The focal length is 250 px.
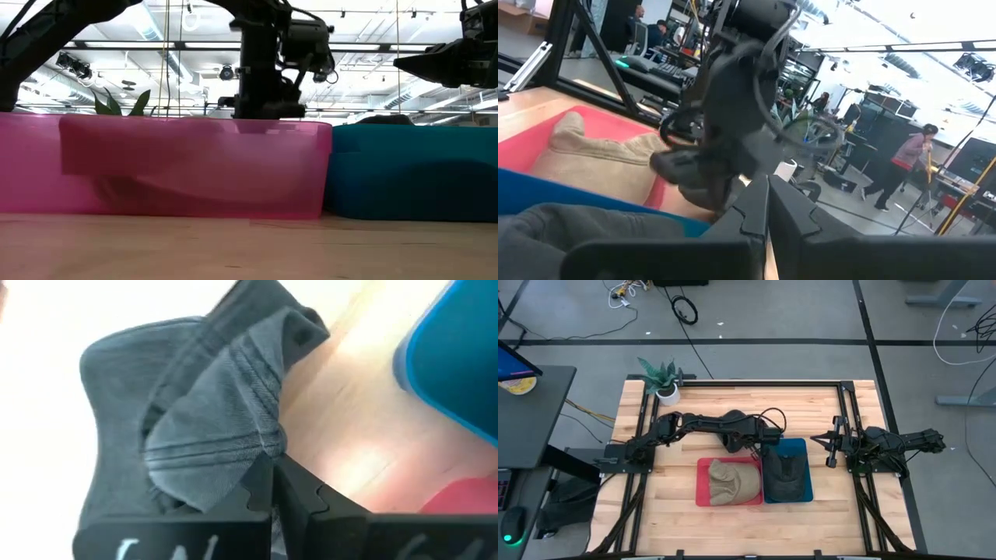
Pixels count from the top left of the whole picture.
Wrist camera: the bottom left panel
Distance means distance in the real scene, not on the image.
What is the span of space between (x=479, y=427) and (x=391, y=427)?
0.04m

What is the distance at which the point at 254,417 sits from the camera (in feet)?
0.40

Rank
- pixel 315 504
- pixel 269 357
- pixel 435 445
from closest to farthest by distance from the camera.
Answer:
pixel 315 504 → pixel 269 357 → pixel 435 445

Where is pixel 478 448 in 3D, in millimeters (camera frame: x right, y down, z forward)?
(126, 14, 138)

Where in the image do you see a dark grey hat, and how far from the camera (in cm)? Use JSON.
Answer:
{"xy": [195, 427], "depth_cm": 13.5}

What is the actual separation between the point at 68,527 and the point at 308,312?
11.32 inches

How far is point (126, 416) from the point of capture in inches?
6.88

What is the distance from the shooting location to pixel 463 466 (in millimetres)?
141

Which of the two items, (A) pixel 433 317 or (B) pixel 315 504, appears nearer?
(B) pixel 315 504

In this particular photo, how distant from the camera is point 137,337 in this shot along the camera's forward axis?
0.509 ft

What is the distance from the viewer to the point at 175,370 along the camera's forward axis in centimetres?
15.2

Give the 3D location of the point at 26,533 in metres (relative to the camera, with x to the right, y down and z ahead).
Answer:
(-0.239, 0.118, 0.266)

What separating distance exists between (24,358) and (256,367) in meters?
0.23

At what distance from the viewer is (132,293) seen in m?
0.18

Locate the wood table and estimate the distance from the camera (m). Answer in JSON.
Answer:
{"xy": [343, 427], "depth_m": 0.156}

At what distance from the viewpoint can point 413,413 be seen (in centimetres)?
14.4

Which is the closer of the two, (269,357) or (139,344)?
(269,357)

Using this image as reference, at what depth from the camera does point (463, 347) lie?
4.95 inches

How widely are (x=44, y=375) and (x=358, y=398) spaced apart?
256mm
